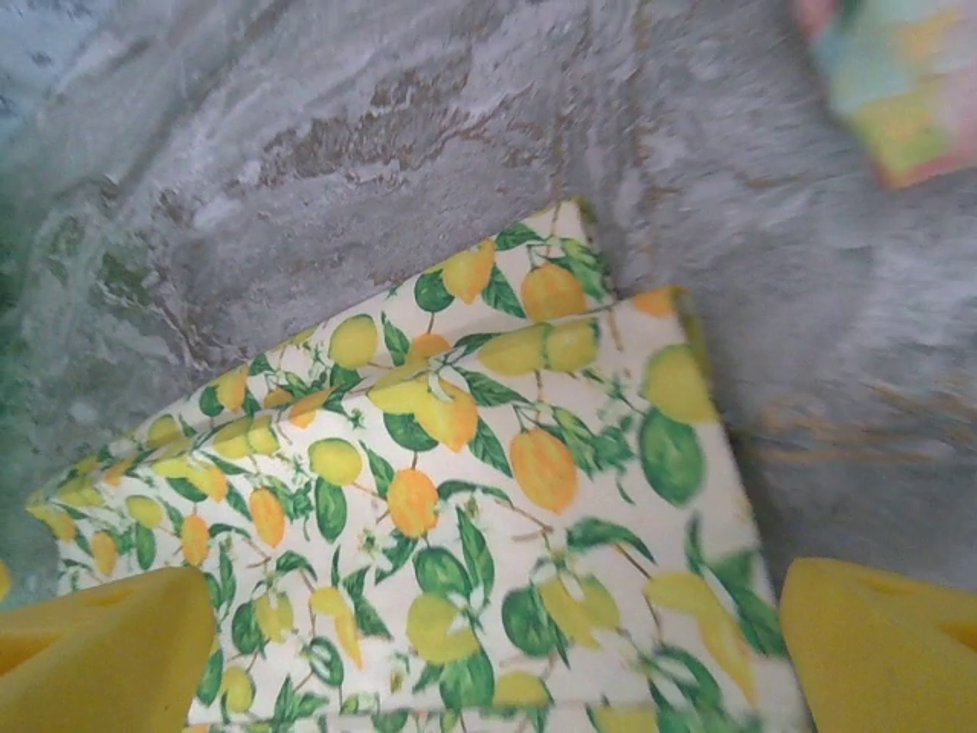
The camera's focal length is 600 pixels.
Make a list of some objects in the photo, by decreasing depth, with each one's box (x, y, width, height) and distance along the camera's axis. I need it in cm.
lemon print cloth: [29, 202, 777, 531], 17.8 cm
colorful pastel cloth: [794, 0, 183, 188], 11.0 cm

